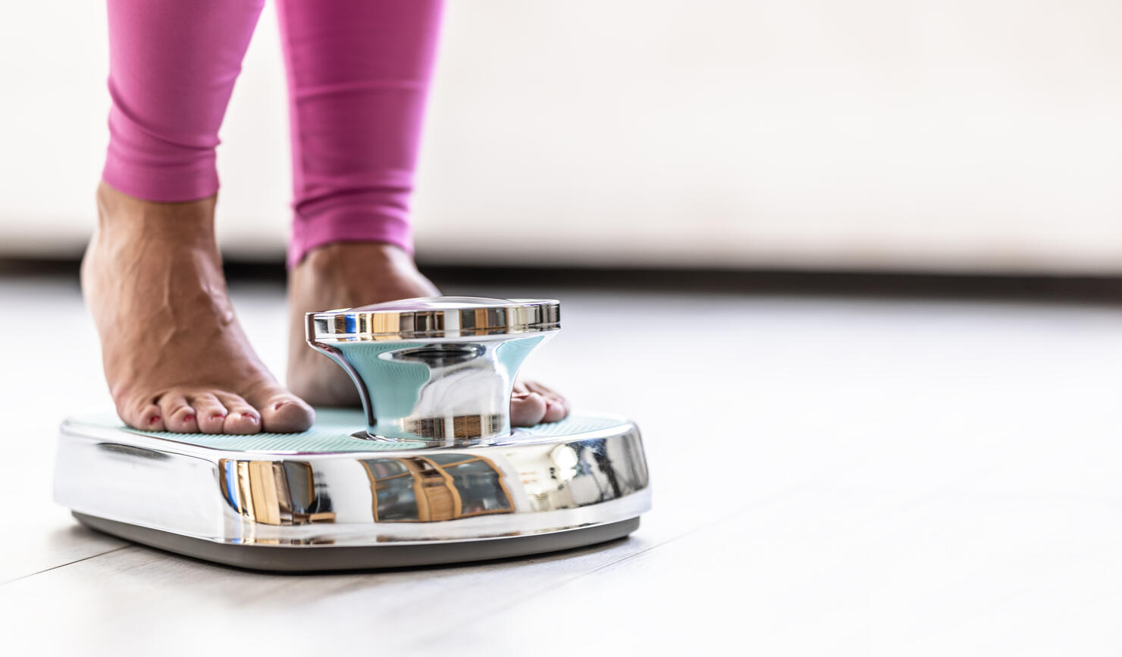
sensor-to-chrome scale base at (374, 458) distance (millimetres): 981
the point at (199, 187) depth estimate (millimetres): 1181
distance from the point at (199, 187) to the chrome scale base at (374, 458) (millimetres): 297
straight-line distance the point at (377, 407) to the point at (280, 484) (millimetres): 91
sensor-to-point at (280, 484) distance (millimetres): 974
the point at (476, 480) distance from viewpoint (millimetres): 990
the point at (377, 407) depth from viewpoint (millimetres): 1039
